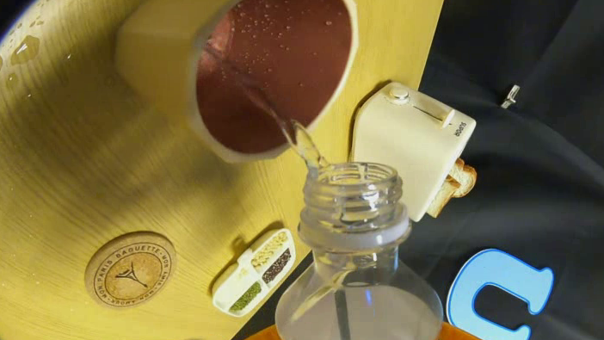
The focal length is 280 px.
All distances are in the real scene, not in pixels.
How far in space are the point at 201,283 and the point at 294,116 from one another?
0.286 metres

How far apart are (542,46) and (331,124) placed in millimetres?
839

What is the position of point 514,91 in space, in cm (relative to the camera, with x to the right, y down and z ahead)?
(74.2, -36.6, 78.3)

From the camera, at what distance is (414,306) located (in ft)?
0.262

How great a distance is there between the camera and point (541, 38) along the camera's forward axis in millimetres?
562

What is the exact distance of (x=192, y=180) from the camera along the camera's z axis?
0.224 meters

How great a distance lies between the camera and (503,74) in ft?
2.544

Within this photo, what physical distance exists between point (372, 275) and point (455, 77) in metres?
1.124

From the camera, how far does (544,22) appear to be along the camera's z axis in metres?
0.515

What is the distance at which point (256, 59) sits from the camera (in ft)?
0.465

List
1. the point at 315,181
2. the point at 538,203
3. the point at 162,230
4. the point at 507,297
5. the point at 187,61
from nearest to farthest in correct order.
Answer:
1. the point at 187,61
2. the point at 315,181
3. the point at 162,230
4. the point at 507,297
5. the point at 538,203

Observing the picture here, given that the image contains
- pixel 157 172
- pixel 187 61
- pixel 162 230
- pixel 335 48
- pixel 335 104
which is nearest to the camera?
pixel 187 61

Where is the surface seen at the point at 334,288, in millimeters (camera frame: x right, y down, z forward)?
(9, 44, 85)

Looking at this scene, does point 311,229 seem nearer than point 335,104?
Yes

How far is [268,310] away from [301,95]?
0.633 m

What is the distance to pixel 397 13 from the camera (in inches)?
12.91

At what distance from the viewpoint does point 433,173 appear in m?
0.359

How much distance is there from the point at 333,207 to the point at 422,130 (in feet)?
1.050

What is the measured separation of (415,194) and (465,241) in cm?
36.4

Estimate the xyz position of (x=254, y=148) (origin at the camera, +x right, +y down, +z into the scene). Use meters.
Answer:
(-0.018, -0.009, 0.102)

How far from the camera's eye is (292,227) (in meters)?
0.471

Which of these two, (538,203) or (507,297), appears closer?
(507,297)

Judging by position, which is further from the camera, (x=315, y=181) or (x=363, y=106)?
(x=363, y=106)
